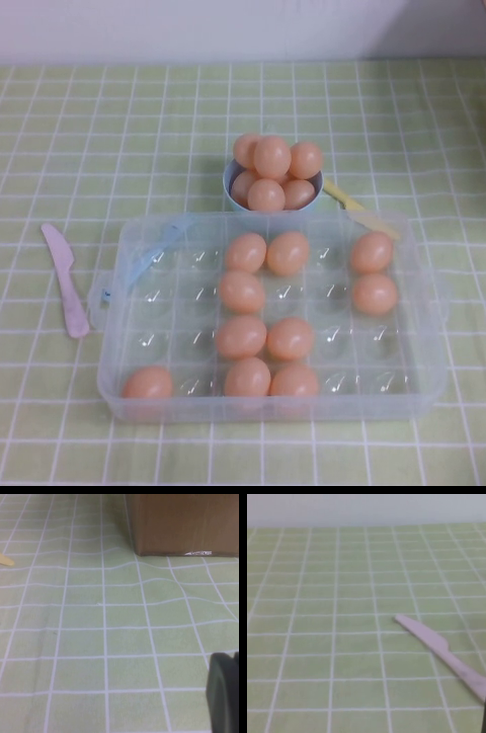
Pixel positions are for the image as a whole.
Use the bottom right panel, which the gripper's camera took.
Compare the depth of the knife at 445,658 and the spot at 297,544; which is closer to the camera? knife at 445,658
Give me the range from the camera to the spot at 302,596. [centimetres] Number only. 53.0
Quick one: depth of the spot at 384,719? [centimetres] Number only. 33.5
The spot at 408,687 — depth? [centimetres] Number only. 36.9
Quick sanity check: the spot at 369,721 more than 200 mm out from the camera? Yes.
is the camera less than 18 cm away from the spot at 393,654 No.
